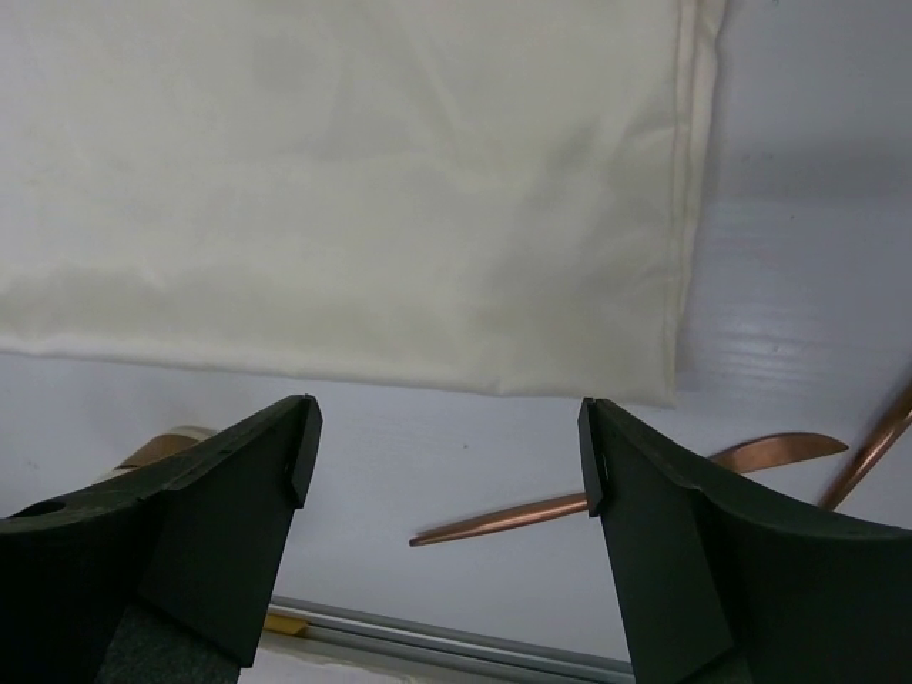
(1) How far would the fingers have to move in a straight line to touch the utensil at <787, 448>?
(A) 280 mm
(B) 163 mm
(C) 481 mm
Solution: (B)
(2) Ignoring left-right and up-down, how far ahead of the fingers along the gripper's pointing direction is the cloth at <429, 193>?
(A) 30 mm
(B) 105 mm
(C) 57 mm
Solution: (B)
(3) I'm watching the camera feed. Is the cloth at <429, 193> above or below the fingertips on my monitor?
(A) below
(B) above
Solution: (B)
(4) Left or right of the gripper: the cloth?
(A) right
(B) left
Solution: (B)
